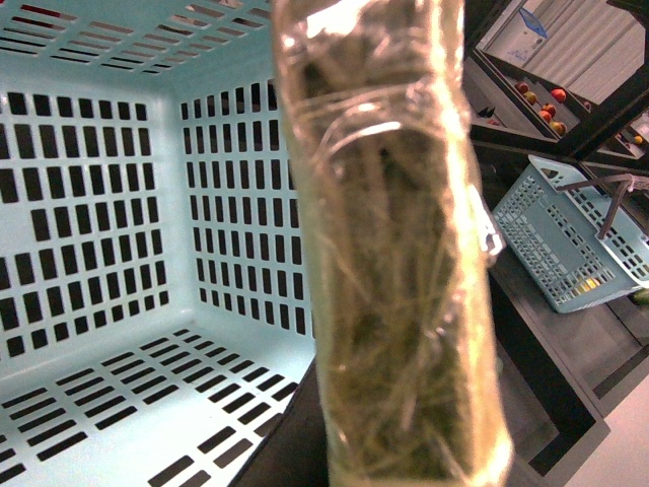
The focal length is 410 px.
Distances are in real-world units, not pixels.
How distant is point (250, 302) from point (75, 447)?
0.144 m

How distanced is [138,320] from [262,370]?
0.385 feet

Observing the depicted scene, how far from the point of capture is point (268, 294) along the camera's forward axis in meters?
0.310

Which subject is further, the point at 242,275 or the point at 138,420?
the point at 242,275

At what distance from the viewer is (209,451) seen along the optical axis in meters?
0.226

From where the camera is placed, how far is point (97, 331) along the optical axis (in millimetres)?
303

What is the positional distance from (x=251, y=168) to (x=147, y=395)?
6.60 inches

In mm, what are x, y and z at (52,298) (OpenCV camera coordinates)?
(-187, 34, 276)

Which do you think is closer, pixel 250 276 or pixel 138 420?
pixel 138 420

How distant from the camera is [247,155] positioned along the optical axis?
0.939 ft

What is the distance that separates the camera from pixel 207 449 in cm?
22.6

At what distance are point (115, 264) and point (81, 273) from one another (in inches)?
0.96

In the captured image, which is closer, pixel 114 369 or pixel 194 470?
pixel 194 470

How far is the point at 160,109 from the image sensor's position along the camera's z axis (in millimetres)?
308

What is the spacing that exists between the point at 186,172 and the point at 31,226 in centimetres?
11.1

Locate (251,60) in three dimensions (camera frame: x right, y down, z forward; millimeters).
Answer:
(-46, -120, 257)

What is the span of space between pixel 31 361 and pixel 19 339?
18 mm

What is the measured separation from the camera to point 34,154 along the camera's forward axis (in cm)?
25.4

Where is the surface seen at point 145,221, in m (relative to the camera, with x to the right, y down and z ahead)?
(-0.142, -0.022, 0.320)

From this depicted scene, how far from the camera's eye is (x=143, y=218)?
0.318 m

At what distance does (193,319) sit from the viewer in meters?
0.355
